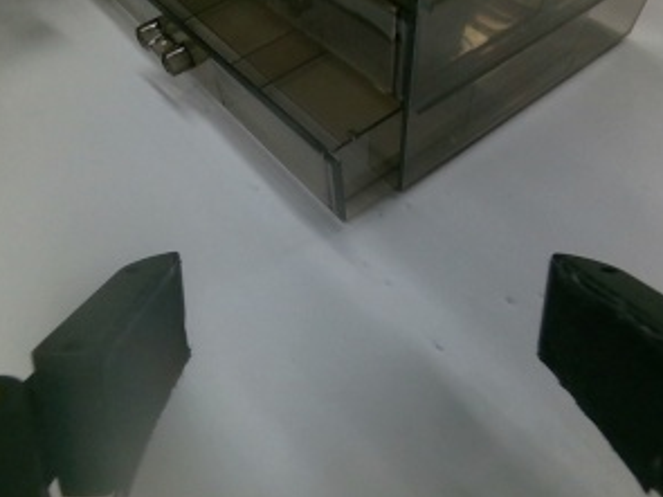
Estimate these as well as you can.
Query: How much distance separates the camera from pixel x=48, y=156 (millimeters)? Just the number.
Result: 205
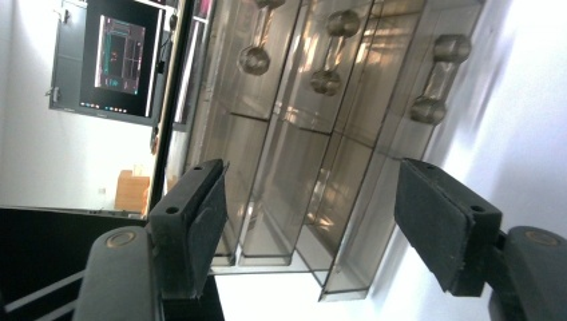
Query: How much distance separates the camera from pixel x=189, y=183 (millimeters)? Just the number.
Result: 78
